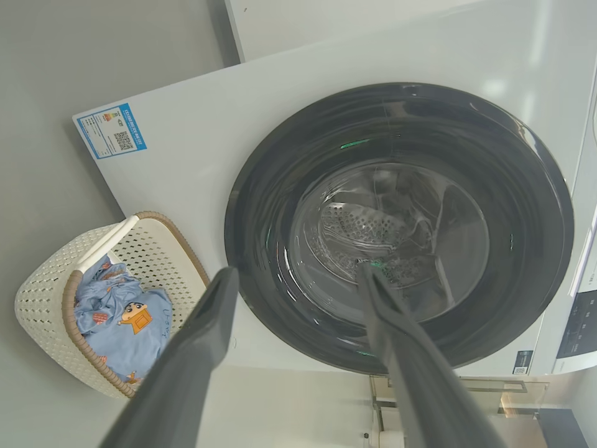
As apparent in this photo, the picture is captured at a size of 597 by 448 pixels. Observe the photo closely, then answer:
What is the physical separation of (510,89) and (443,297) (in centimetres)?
31.1

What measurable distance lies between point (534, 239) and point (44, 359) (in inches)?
27.16

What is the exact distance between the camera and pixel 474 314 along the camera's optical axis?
0.475 m

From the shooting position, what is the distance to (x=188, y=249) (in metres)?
0.535

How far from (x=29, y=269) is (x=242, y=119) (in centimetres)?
36.5

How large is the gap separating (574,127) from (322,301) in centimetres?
42.7

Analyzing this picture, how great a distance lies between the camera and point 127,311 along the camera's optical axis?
48.5 centimetres

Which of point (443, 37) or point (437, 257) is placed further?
point (437, 257)

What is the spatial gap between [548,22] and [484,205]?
0.699 ft

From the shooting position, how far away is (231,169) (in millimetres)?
460

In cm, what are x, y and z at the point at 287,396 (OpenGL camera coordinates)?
(-4.6, -74.0, -126.8)

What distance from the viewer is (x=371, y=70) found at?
14.34 inches

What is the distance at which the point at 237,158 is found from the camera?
450 millimetres

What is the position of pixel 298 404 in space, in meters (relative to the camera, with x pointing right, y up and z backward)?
(0.002, -0.849, -1.388)

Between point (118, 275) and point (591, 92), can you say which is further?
point (118, 275)

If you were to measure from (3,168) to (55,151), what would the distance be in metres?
0.085

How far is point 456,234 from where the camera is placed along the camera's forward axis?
1.552 feet

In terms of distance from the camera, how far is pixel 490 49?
1.102ft

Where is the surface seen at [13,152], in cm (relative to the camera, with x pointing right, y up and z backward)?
(-39.7, 10.0, -40.4)

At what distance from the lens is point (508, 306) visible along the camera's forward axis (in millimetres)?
442

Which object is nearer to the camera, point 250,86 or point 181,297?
point 250,86
